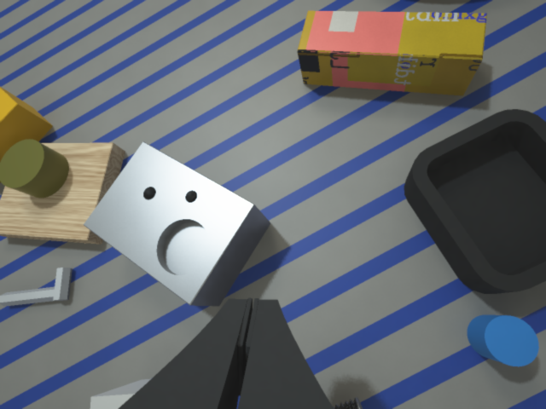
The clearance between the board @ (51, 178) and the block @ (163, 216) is 1.9 centimeters.
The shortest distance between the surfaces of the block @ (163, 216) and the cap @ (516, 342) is 12.6 centimeters.
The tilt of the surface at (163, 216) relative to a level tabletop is 0°.
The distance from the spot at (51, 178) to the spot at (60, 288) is 7.8 centimeters.
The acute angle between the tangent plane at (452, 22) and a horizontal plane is 0°.
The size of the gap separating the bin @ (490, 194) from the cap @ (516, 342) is 1.1 centimeters.
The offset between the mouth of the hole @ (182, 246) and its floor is 0.7 centimeters.
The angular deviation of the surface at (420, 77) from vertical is 0°.
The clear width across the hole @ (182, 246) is 3.1 centimeters.
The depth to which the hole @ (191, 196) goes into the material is 0.9 centimeters.
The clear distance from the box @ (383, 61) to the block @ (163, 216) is 10.2 centimeters.
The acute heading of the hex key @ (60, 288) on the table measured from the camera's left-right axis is 5°.
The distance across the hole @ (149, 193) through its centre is 0.8 centimeters.
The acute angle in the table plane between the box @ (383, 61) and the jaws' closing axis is 13°.
